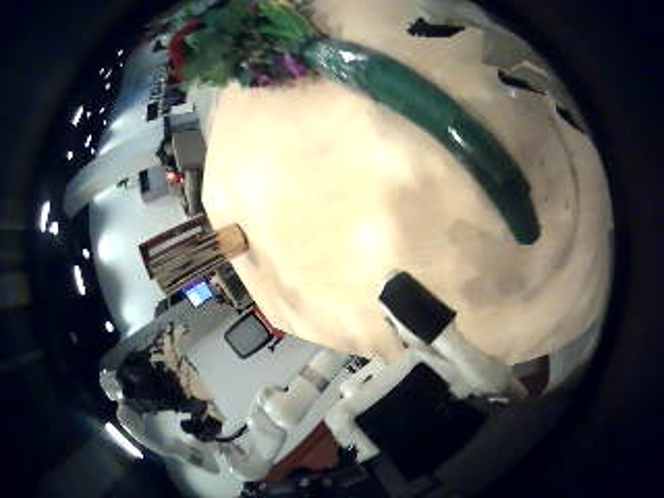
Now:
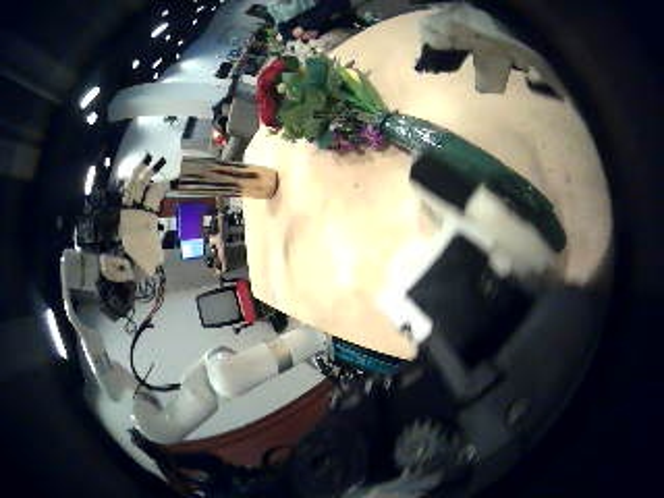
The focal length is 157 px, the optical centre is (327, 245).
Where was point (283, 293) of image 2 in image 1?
[297, 325]
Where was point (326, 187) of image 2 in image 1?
[289, 240]
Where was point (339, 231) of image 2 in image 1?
[319, 281]
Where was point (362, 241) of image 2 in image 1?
[343, 290]
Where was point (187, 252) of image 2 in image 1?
[196, 299]
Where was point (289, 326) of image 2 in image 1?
hidden
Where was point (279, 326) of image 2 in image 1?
hidden
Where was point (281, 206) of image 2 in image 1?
[257, 255]
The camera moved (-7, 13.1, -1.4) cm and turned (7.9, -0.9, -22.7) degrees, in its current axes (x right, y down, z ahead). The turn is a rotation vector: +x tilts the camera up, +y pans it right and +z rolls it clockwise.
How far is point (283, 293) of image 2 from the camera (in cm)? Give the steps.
Match in image 1: (297, 325)
Lens distortion: too large to triangulate
Depth ≈ 48.9 cm
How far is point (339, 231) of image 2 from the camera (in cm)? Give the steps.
Match in image 1: (319, 281)
Lens distortion: small
With the camera's turn undone = (319, 281) rotated by (-7.9, 0.9, 22.7) degrees = (303, 298)
Disparity in y = 298 − 231 = 67 px
Pixels from centre = 298 − 245 = 53 px
Depth = (focal length × move down − pixels from centre × move ahead) / disparity = (157 × 13.1 − 53 × (-1.4)) / 67 = (2056.7 − (-74.2)) / 67 = 2130.9 / 67 = 31.8 cm
